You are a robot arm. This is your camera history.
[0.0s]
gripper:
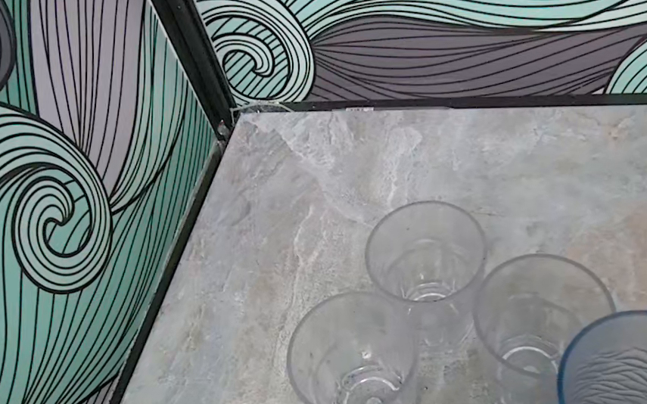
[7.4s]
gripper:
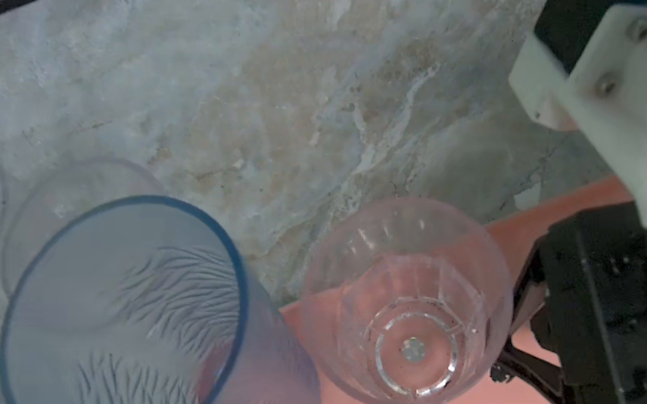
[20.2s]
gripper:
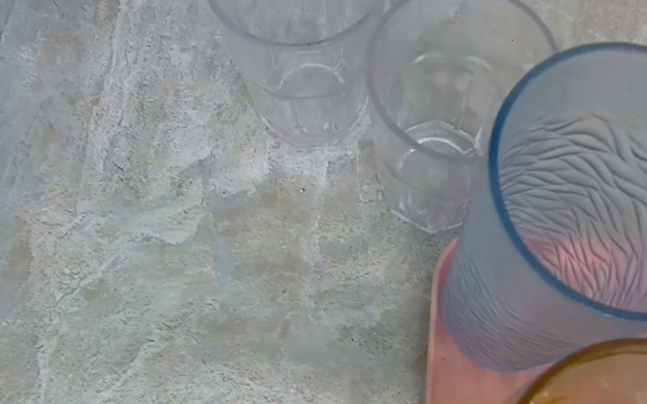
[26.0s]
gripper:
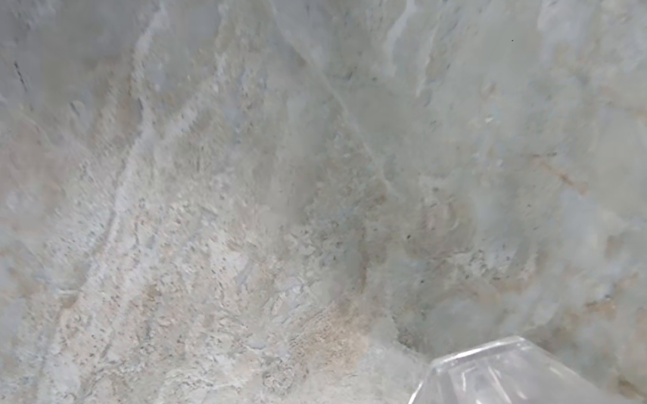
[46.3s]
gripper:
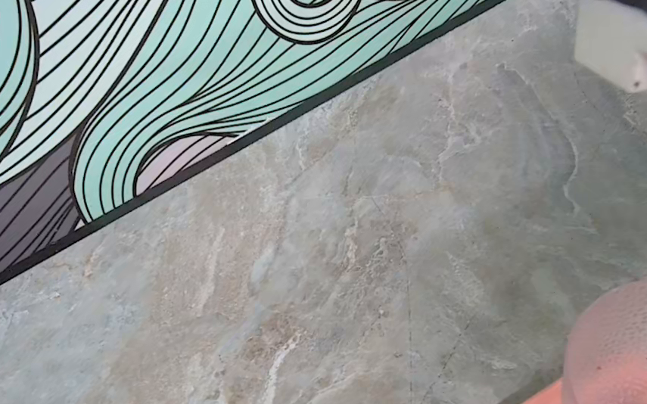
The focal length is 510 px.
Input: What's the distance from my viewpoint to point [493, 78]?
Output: 17.8 in
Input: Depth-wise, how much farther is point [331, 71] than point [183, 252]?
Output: 4.3 in
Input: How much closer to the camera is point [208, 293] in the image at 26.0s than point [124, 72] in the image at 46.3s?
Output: 10.5 in
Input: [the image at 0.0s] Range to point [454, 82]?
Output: 23.3 in
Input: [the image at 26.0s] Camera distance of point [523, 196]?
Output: 9.0 in
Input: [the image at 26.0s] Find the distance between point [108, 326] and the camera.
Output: 7.5 in
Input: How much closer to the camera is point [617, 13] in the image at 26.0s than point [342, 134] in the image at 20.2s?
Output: 2.3 in
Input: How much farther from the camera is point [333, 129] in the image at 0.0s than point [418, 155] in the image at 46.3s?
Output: 6.5 in
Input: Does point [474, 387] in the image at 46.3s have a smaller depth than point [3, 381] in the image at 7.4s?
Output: no
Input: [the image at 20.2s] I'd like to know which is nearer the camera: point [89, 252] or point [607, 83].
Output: point [607, 83]
